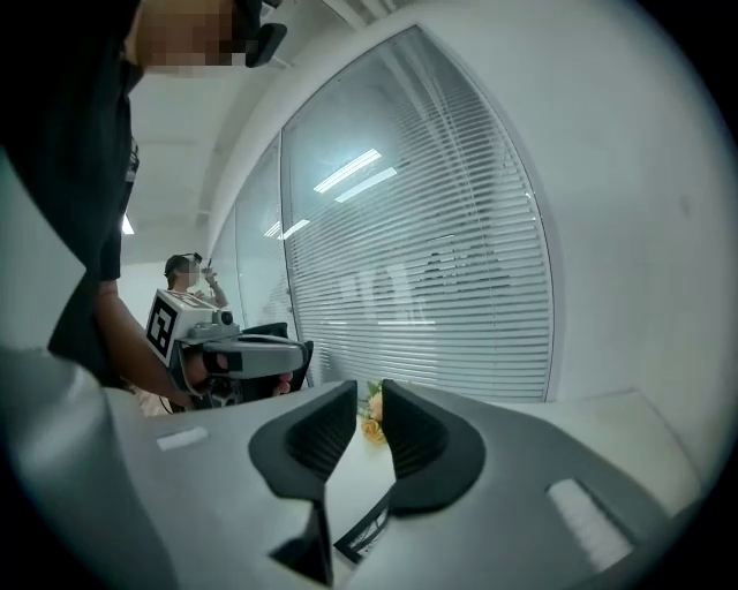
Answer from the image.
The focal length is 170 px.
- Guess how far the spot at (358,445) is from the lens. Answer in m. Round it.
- approximately 0.35 m
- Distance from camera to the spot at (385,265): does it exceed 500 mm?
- yes
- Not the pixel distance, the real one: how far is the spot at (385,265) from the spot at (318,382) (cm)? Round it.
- approximately 76 cm
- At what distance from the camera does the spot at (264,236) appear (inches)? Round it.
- approximately 44 in
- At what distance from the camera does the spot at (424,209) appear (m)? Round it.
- approximately 0.51 m
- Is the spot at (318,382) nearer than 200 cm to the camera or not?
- yes
